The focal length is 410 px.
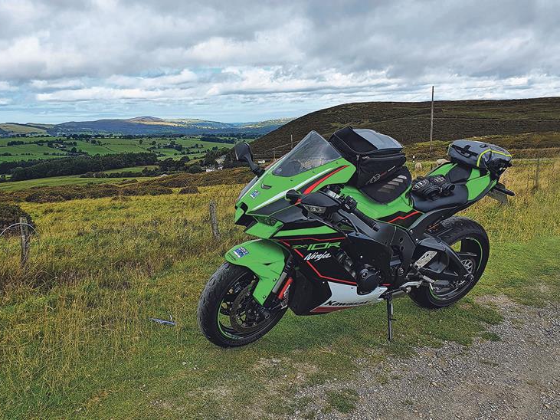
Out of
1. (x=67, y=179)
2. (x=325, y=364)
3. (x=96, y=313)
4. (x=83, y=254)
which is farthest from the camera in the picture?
(x=67, y=179)

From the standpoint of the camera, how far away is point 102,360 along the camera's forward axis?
3847 mm

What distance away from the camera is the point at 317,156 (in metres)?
3.81

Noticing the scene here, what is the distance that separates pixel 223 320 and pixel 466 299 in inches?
124

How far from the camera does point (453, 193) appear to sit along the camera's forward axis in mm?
4715

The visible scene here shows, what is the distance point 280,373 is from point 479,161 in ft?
10.7

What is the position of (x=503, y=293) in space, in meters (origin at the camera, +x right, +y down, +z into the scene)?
(2.99, 1.12, 5.65)

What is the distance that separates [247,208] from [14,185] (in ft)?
237

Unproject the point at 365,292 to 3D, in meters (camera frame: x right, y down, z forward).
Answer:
(0.84, 0.82, 4.14)

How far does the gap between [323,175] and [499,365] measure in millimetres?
2450

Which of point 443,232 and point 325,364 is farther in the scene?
point 443,232

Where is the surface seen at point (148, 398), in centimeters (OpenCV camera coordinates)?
(-107, 153, 332)

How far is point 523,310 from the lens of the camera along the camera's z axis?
5155mm

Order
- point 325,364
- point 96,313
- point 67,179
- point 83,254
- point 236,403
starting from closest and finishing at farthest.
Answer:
point 236,403 → point 325,364 → point 96,313 → point 83,254 → point 67,179

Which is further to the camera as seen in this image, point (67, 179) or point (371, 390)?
point (67, 179)

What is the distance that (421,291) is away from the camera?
492 centimetres

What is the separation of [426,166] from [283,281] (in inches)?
1013

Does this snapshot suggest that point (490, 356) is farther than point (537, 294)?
No

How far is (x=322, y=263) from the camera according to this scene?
3.85 meters

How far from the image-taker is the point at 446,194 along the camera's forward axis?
4677 millimetres

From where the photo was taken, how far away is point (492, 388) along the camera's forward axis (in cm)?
359

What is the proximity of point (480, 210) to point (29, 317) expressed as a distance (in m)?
9.87

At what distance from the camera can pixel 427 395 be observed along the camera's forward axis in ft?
11.4
